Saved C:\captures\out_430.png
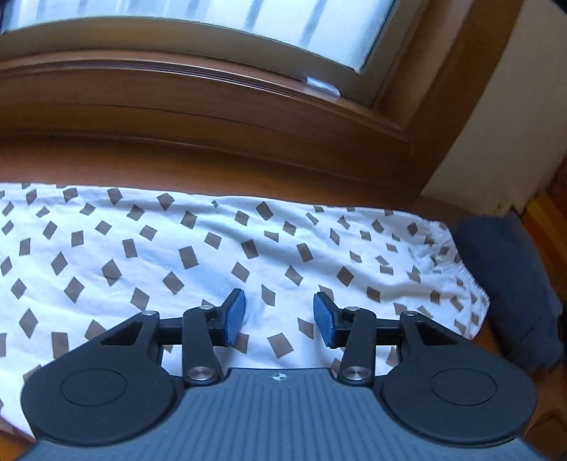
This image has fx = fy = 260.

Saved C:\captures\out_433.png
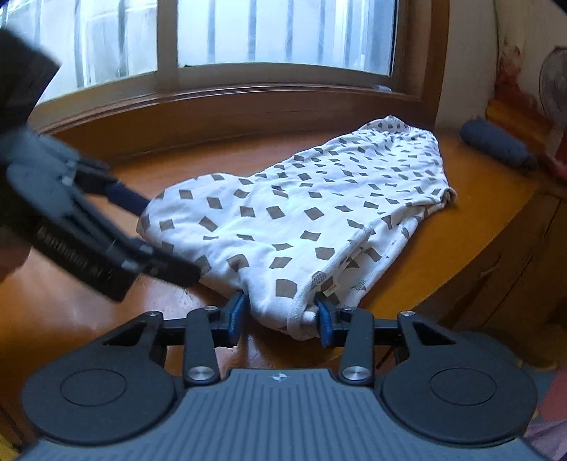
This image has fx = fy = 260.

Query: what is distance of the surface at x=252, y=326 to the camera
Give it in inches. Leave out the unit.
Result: 6.2
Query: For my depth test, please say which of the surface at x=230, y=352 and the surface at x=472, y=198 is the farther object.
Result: surface at x=472, y=198
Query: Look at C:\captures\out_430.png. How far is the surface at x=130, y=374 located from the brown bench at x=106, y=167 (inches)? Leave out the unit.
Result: 9.4
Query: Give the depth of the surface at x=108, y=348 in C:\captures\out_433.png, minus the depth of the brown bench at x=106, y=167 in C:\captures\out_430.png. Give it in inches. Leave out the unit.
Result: -6.2
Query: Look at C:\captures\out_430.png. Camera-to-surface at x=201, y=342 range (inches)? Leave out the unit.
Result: 2.8
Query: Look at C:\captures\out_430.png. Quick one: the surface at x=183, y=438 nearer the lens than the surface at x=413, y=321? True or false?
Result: true
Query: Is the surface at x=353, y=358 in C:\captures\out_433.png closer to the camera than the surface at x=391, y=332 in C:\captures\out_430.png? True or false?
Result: true
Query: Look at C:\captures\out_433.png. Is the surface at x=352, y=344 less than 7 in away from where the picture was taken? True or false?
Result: true
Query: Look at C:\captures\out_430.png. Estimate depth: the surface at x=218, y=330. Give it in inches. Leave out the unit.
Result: 3.4
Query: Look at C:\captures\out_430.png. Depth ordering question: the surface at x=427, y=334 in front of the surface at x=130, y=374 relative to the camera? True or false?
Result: false
